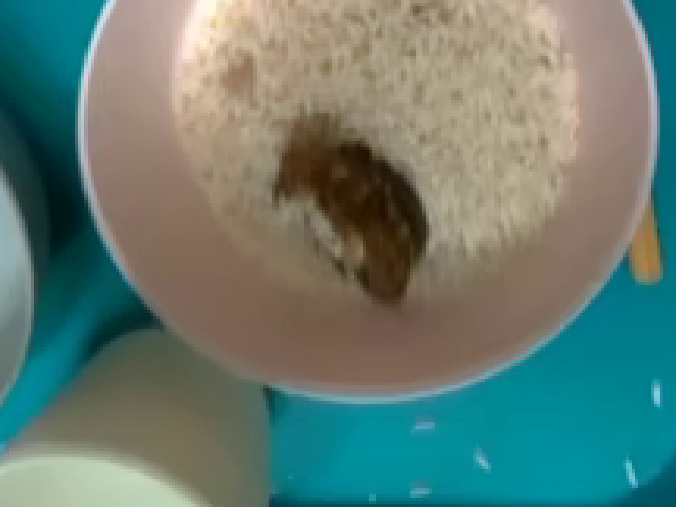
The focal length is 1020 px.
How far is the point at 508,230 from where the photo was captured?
244 millimetres

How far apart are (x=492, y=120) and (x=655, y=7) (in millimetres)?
47

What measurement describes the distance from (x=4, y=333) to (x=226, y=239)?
0.221 feet

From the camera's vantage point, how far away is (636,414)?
11.25 inches

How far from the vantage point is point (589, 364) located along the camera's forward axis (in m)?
0.28

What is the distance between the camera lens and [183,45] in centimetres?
24.0

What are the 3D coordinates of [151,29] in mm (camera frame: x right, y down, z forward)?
(-42, -50, 225)

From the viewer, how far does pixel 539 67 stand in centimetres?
23.3

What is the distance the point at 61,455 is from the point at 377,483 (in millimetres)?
122

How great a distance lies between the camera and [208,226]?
0.24 metres

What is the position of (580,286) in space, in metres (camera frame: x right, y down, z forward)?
(0.050, 0.007, 0.222)

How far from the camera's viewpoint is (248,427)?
0.25 metres

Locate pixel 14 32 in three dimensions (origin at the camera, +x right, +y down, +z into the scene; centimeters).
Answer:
(-8.5, -5.8, 25.9)

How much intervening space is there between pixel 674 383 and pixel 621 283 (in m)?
0.03

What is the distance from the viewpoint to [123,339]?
27.4 centimetres

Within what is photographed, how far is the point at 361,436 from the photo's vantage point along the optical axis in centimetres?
29.5
